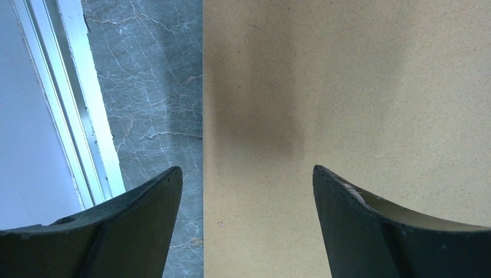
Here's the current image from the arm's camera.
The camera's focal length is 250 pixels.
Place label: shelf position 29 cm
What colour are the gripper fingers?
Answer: Black
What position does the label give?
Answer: The label gives a shelf position of 29 cm.
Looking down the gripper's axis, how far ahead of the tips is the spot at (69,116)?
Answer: 6.1 centimeters
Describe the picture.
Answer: Two black gripper fingers are open above a plain brown board-like surface, with a grey cracked-looking surface and a pale metallic strip to the left.
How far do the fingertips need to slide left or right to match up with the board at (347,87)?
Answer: right by 6.0 centimeters
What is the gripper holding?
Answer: Nothing
